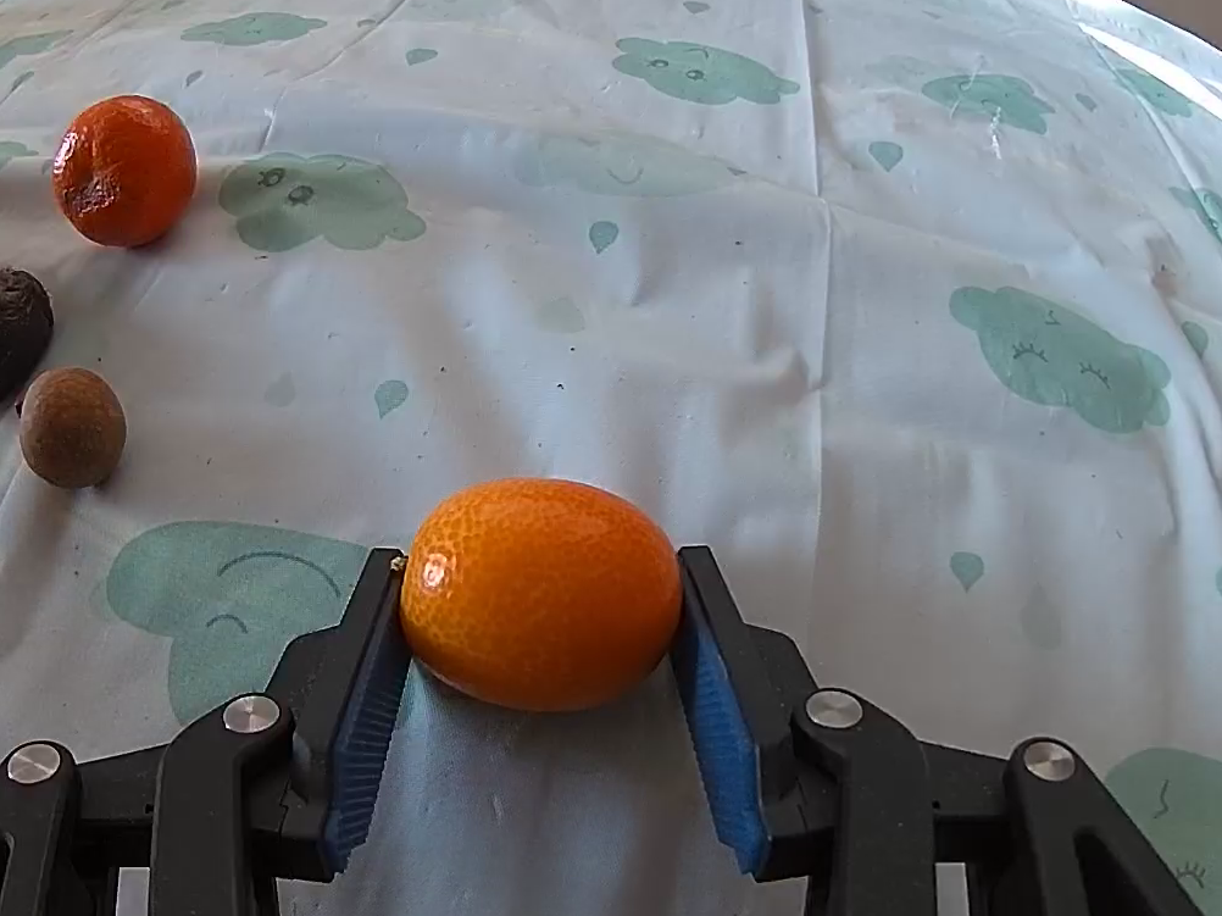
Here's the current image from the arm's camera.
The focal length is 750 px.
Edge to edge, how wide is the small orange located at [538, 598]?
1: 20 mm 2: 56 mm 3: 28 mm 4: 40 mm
4
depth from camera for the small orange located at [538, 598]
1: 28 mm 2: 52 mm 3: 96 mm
3
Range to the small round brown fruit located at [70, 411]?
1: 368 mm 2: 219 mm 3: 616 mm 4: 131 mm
4
